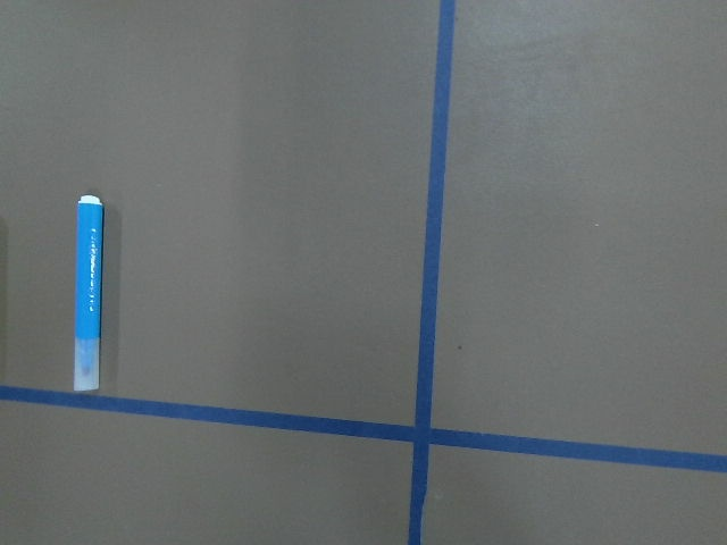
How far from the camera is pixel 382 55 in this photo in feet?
1.152

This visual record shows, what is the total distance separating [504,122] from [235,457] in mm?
284

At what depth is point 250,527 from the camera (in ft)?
1.141

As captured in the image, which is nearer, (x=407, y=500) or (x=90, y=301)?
(x=407, y=500)

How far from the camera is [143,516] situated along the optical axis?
35.8cm

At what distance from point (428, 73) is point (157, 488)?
1.100 feet

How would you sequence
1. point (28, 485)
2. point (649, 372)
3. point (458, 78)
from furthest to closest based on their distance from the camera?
point (28, 485) > point (458, 78) > point (649, 372)

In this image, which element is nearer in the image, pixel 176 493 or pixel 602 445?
pixel 602 445

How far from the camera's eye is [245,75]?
0.364m

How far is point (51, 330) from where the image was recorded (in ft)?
1.226

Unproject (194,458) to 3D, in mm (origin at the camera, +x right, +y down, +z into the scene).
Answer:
(-114, 127, 355)

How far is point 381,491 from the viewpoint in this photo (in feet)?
1.107

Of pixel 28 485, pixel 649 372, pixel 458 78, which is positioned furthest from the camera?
pixel 28 485

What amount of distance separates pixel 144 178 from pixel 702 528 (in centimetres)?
42.3

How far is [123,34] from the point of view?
37.8 cm

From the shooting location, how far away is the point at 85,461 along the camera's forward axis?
1.199 feet

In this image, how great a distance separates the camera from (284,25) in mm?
362

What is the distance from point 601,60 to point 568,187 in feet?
0.275

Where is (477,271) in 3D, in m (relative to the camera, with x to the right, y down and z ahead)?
(0.073, 0.001, 0.336)

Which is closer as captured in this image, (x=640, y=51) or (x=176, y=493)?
(x=640, y=51)

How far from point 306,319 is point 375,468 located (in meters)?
0.106

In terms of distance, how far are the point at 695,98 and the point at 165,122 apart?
34.9cm

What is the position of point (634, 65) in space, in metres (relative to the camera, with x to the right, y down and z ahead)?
(0.170, -0.129, 0.329)
